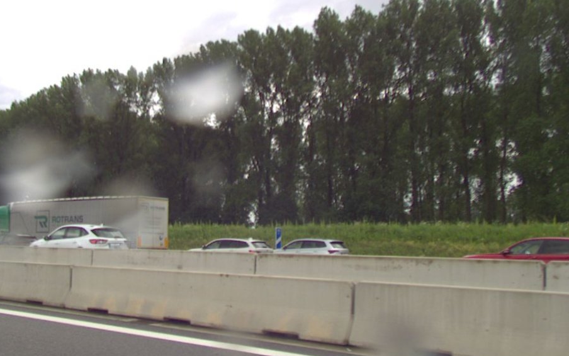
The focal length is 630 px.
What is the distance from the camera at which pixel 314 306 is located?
339 inches

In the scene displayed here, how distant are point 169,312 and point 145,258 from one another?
7058 millimetres

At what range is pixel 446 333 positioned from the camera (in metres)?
7.54

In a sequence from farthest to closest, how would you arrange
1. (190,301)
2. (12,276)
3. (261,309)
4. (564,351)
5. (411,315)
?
1. (12,276)
2. (190,301)
3. (261,309)
4. (411,315)
5. (564,351)

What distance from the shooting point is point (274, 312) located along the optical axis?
8.92 m

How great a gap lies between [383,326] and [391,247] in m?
42.1

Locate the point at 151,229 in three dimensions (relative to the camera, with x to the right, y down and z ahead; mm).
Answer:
(-7568, 2820, 34768)

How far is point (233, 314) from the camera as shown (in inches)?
364

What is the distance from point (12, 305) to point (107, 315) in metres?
2.64

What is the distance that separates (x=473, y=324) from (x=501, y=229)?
137 ft

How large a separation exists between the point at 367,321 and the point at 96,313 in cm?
530

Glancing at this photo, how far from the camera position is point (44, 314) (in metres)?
10.6

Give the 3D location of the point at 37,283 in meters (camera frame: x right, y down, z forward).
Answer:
(-5.05, 2.07, 12.16)

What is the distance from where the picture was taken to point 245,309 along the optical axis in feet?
30.0

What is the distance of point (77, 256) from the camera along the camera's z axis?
18.3m

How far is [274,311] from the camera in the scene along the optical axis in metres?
8.93

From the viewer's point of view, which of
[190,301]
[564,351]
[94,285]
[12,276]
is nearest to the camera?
[564,351]

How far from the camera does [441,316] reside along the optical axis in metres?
7.69

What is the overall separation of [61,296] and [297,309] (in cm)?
531

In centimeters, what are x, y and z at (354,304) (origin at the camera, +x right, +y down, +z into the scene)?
(87, 159, 832)

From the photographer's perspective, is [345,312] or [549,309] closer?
[549,309]

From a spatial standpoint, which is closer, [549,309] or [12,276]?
[549,309]

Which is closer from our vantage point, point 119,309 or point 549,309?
point 549,309
